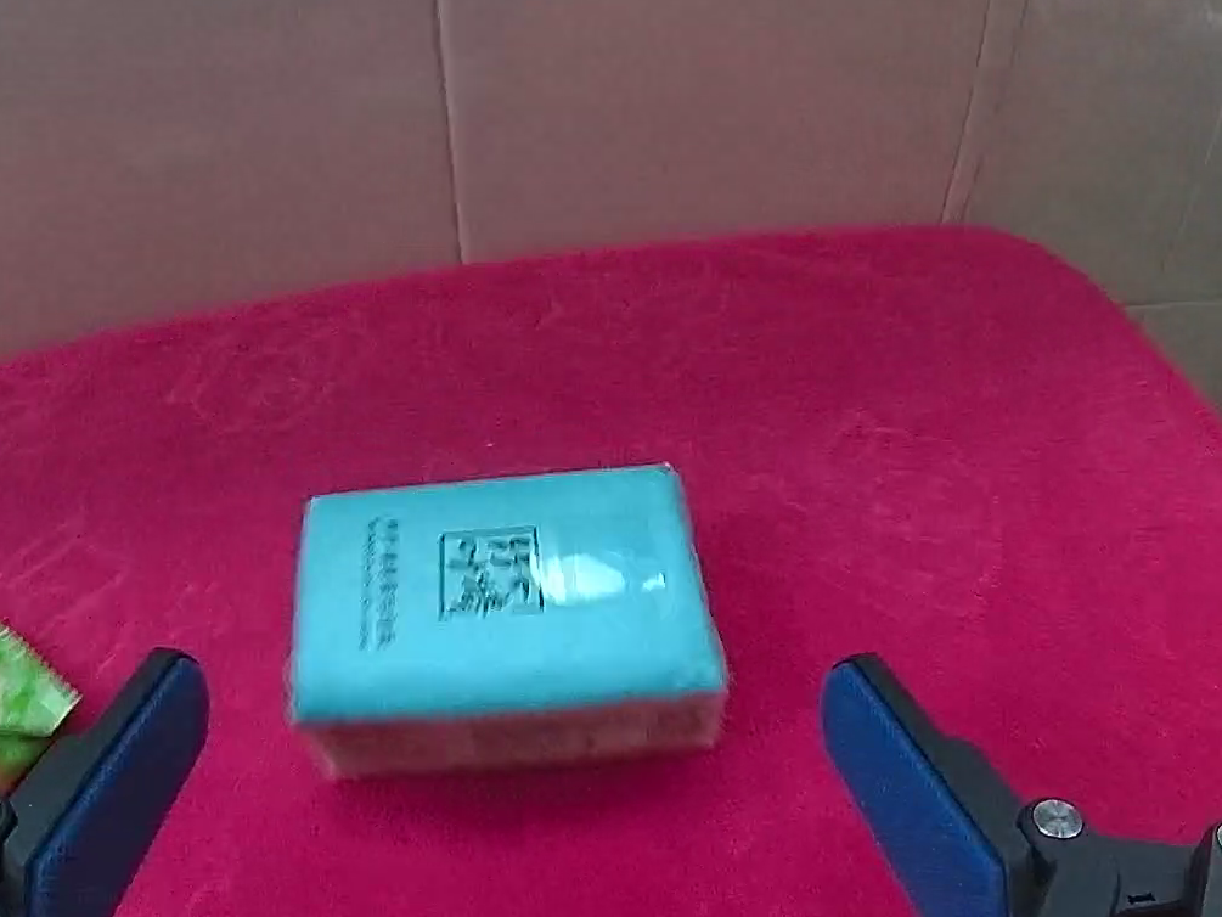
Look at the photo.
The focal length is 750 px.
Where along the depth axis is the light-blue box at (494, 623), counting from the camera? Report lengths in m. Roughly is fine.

0.13 m

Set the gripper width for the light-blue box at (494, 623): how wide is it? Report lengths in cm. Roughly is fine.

8 cm

